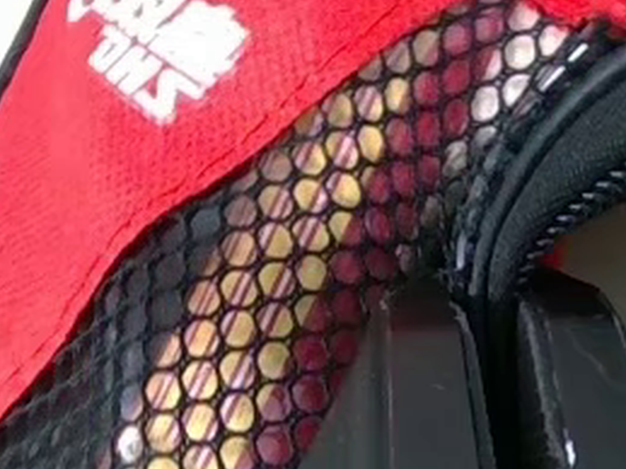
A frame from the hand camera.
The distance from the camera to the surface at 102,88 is five inches.
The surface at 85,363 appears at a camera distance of five inches.
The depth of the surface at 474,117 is four inches.
